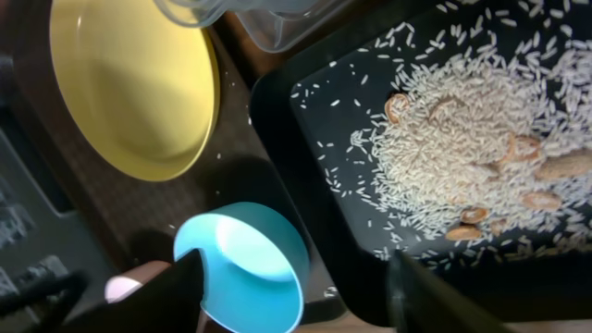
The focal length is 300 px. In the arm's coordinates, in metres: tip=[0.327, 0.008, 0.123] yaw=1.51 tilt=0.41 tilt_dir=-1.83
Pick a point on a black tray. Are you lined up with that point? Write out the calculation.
Black tray: at (537, 289)
Going straight down, the gripper lands at: (368, 156)
Gap right in the image ≈ 0.110 m
Gap up in the image ≈ -0.067 m
Image right, in the arm's axes = (cos(yaw), sin(yaw)) = (cos(1.51), sin(1.51)) = (0.061, 0.998)
Image up, in the arm's axes = (-sin(yaw), cos(yaw)) = (-0.998, 0.061)
Move = gap right · image right + gap up · image up = 0.110 · (0.061, 0.998) + (-0.067) · (-0.998, 0.061) = (0.074, 0.106) m
Target = tip + move = (0.327, 0.008) + (0.074, 0.106) = (0.401, 0.114) m
Distance to move = √(0.074² + 0.106²) = 0.129 m
Lined up (within 0.02 m)? 0.129 ≥ 0.02, so no
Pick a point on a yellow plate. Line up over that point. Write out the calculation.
Yellow plate: at (136, 67)
Going straight down, the gripper lands at: (368, 156)
Gap right in the image ≈ -0.211 m
Gap up in the image ≈ 0.055 m
Image right, in the arm's axes = (cos(yaw), sin(yaw)) = (cos(1.51), sin(1.51)) = (0.061, 0.998)
Image up, in the arm's axes = (-sin(yaw), cos(yaw)) = (-0.998, 0.061)
Move = gap right · image right + gap up · image up = -0.211 · (0.061, 0.998) + 0.055 · (-0.998, 0.061) = (-0.068, -0.207) m
Target = tip + move = (0.327, 0.008) + (-0.068, -0.207) = (0.259, -0.199) m
Distance to move = √((-0.068)² + (-0.207)²) = 0.218 m
Already lined up (within 0.02 m)? 0.218 ≥ 0.02, so no
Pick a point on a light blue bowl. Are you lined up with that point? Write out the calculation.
Light blue bowl: at (247, 240)
Going straight down, the gripper lands at: (368, 156)
Gap right in the image ≈ -0.103 m
Gap up in the image ≈ -0.096 m
Image right, in the arm's axes = (cos(yaw), sin(yaw)) = (cos(1.51), sin(1.51)) = (0.061, 0.998)
Image up, in the arm's axes = (-sin(yaw), cos(yaw)) = (-0.998, 0.061)
Move = gap right · image right + gap up · image up = -0.103 · (0.061, 0.998) + (-0.096) · (-0.998, 0.061) = (0.090, -0.109) m
Target = tip + move = (0.327, 0.008) + (0.090, -0.109) = (0.417, -0.101) m
Distance to move = √(0.090² + (-0.109)²) = 0.141 m
Lined up (within 0.02 m)? 0.141 ≥ 0.02, so no
